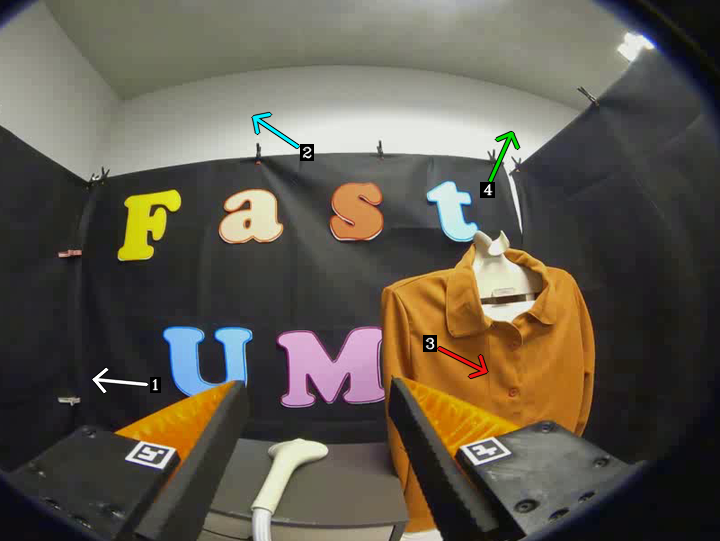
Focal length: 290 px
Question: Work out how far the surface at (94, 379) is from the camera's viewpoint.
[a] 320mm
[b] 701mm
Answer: b

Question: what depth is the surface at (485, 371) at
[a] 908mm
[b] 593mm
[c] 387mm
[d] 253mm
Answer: c

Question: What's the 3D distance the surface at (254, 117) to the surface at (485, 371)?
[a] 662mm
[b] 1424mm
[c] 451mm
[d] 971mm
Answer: b

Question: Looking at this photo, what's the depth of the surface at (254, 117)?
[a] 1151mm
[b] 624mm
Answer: a

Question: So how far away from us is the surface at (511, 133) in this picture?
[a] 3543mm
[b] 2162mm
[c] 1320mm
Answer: c

